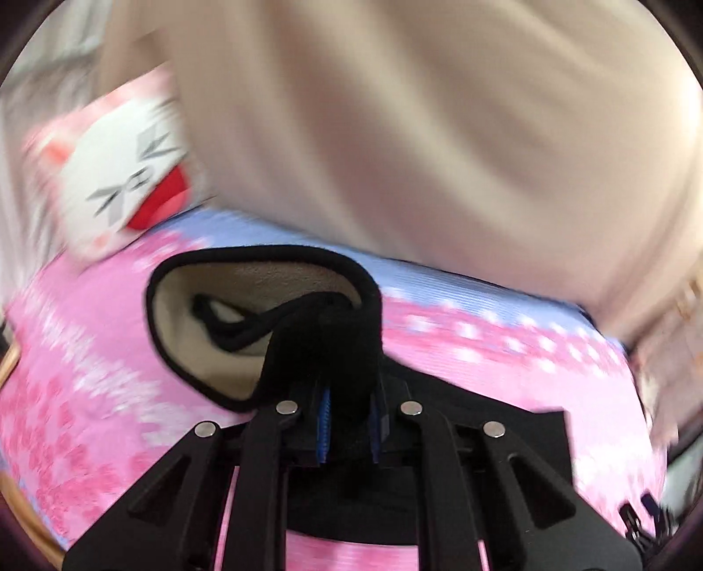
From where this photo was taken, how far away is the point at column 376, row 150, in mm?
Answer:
approx. 348 mm
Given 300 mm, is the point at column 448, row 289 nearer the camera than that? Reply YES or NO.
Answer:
NO
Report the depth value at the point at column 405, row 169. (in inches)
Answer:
approx. 14.0 in
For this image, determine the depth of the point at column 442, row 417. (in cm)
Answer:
approx. 7.3 cm
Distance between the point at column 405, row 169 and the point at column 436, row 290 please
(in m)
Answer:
approx. 0.242 m
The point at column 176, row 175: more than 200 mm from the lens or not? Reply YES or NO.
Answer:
YES
